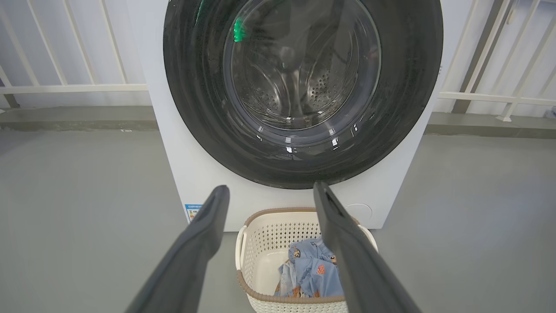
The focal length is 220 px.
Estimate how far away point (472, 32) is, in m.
1.138
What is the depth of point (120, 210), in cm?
70.4
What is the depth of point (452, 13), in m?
0.352
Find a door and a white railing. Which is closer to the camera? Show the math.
Door: at (195, 96), depth ~ 38.6 cm
White railing: at (69, 87), depth ~ 117.4 cm
Depths: 38.6 < 117.4
Closer to the camera: door
